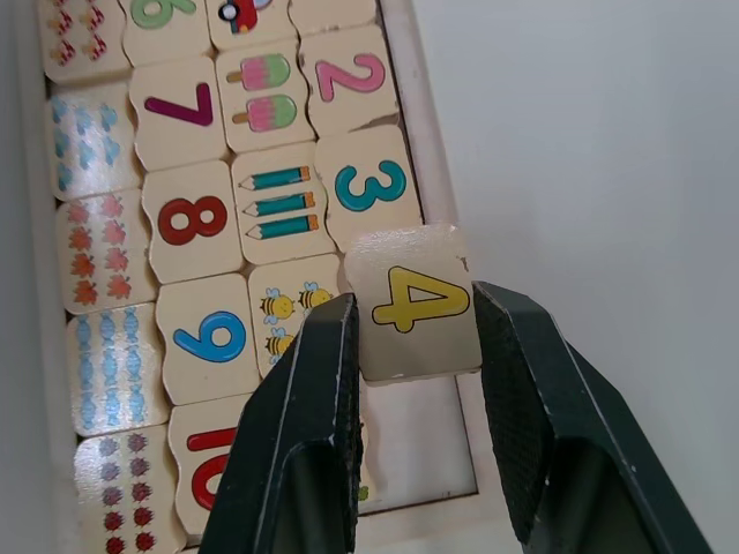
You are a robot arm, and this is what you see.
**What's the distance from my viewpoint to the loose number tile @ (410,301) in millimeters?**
roughly 95 mm

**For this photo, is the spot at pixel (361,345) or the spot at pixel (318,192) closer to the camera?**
the spot at pixel (361,345)

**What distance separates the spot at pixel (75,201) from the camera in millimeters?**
roughly 138 mm

